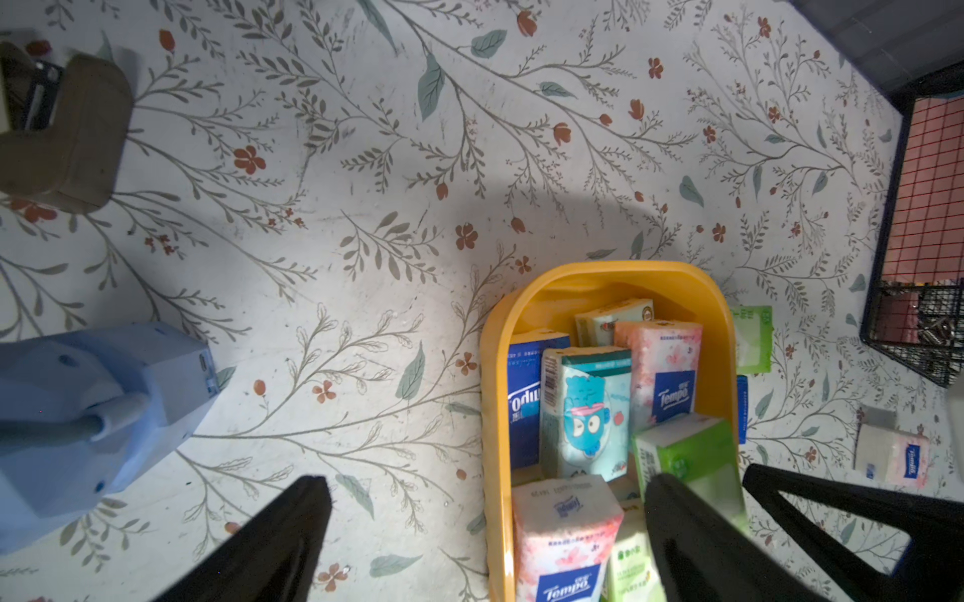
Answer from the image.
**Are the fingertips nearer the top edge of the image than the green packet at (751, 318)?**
no

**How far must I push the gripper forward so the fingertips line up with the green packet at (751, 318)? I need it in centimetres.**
17.0

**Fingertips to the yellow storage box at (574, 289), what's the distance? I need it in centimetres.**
16.9

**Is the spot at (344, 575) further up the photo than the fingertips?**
no

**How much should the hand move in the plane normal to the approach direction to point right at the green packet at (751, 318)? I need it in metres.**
0.214 to the right and 0.045 down

